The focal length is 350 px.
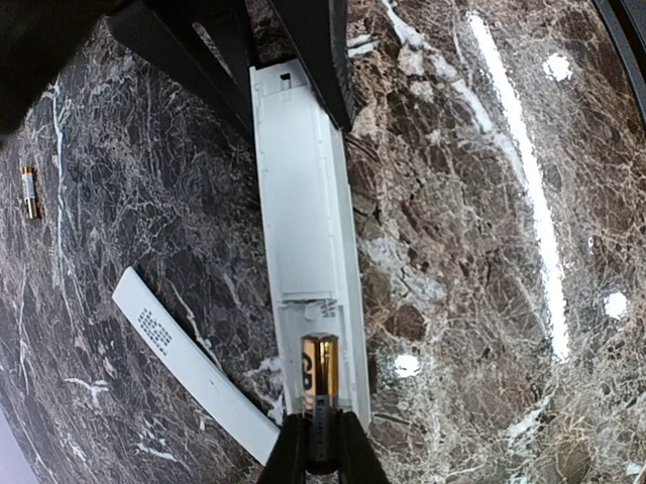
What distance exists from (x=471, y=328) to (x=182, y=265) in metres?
0.142

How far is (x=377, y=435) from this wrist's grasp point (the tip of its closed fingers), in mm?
74

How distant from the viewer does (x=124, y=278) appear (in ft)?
0.586

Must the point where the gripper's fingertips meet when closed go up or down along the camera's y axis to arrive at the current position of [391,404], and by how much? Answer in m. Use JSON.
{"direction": "down", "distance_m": 0.020}

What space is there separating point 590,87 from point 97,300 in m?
0.297

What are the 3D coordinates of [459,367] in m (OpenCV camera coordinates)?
(0.062, 0.053, 0.134)

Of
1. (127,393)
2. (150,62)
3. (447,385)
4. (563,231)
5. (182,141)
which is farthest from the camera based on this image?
(127,393)

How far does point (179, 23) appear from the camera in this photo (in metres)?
0.090

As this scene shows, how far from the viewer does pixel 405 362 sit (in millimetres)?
141

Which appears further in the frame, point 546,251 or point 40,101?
point 40,101

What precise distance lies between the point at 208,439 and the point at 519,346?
17.9 centimetres

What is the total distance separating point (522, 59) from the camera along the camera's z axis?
111 mm

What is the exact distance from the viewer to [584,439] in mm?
116

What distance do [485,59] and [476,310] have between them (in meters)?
0.103

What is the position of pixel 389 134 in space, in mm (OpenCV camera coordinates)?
(30, -44, 133)

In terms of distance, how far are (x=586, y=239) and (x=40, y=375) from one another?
1.391ft

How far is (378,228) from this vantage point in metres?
0.139

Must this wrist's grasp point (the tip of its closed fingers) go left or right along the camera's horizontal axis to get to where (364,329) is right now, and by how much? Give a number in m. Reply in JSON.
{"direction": "right", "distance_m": 0.019}

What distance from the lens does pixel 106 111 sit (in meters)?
0.180

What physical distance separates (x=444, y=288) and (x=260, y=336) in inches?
3.43

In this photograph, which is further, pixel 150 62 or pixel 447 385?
pixel 447 385

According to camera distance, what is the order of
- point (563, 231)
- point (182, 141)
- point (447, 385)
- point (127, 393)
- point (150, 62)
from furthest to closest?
point (127, 393) > point (182, 141) > point (447, 385) > point (563, 231) > point (150, 62)

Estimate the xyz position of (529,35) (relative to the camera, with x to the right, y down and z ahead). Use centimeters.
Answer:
(9.1, -8.8, 10.8)

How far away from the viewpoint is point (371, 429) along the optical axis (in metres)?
0.149

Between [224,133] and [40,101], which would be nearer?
[224,133]

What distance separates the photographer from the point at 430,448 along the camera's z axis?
141 millimetres

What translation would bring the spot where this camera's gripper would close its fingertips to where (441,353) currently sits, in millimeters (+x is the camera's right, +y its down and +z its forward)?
(52, -7, 43)
